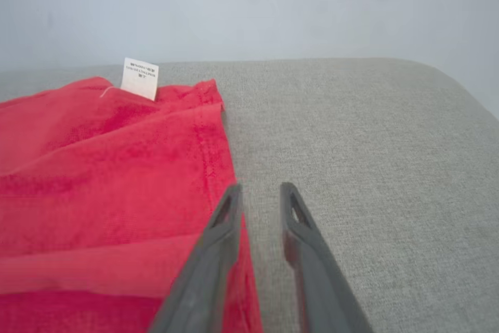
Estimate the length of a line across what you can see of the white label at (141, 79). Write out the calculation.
True size ≈ 2.9 cm
Endpoints: (122, 74), (157, 83)
Size in the image = √((157 - 122)² + (83 - 74)²) = 36 px
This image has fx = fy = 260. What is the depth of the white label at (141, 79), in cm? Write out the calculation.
Depth = focal length × true size / size in the image = 260 × 2.9 / 36 = 20.9 cm
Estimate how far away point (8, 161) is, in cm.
15.6
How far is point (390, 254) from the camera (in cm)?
14.2
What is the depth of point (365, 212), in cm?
15.7
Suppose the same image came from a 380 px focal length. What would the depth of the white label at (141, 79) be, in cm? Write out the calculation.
Depth = focal length × true size / size in the image = 380 × 2.9 / 36 = 30.6 cm
